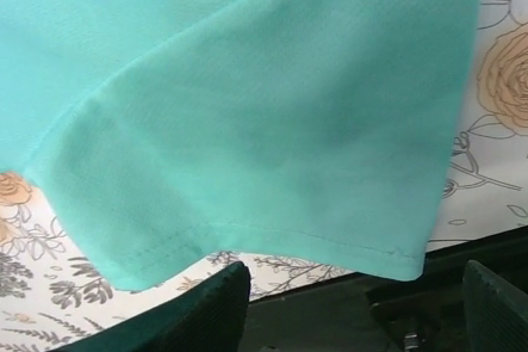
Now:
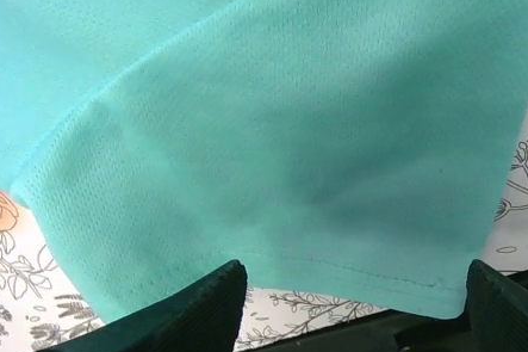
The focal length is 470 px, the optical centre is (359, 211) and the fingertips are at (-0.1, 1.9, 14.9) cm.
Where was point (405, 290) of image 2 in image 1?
[369, 256]
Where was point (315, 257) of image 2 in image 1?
[290, 227]
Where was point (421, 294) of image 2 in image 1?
[382, 259]
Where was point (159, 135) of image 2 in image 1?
[146, 127]
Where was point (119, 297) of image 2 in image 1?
[121, 263]
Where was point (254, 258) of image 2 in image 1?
[237, 228]
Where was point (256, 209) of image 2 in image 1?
[235, 187]
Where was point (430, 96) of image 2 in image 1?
[374, 97]
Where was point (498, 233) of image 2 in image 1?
[449, 208]
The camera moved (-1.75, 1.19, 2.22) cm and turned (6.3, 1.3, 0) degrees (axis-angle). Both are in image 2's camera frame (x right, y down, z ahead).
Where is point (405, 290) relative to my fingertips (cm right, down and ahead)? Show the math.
Match in image 1: (369, 256)
Lens distortion: small
Without the rotation = (369, 256) rotated by (-6.3, -1.3, 0) degrees = (358, 309)
Disparity in x = 358 − 405 = -47 px
Pixels from centre = 358 − 359 = -1 px
Depth = (focal length × move right − pixels from centre × move ahead) ÷ disparity = (470 × (-1.75) − (-1) × 2.22) ÷ (-47) = (-822.5 − (-2.22)) ÷ (-47) = -820.28 ÷ (-47) = 17.5 cm
Right of the camera = (x − centre x) × depth ÷ focal length = (405 − 359) × 17.5 ÷ 470 = 1.7 cm
Down from the camera = (y − centre y) × depth ÷ focal length = (290 − 211) × 17.5 ÷ 470 = 2.9 cm
Offset = (right, down, depth) − fingertips = (1.7, 2.9, 17.5) − (-0.1, 1.9, 14.9) = (1.8, 1.0, 2.6) cm
Between the fingers? no
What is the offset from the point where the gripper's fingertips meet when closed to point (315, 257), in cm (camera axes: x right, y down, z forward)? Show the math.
Match in image 1: (290, 227)
Lens distortion: small
Without the rotation = (290, 227) rotated by (-6.3, -1.3, 0) degrees = (278, 279)
Disparity in x = 278 − 315 = -37 px
Pixels from centre = 278 − 359 = -81 px
Depth = (focal length × move right − pixels from centre × move ahead) ÷ disparity = (470 × (-1.75) − (-81) × 2.22) ÷ (-37) = (-822.5 − (-179.82)) ÷ (-37) = -642.68 ÷ (-37) = 17.4 cm
Right of the camera = (x − centre x) × depth ÷ focal length = (315 − 359) × 17.4 ÷ 470 = -1.6 cm
Down from the camera = (y − centre y) × depth ÷ focal length = (257 − 211) × 17.4 ÷ 470 = 1.7 cm
Offset = (right, down, depth) − fingertips = (-1.6, 1.7, 17.4) − (-0.1, 1.9, 14.9) = (-1.5, -0.2, 2.5) cm
Between the fingers? no
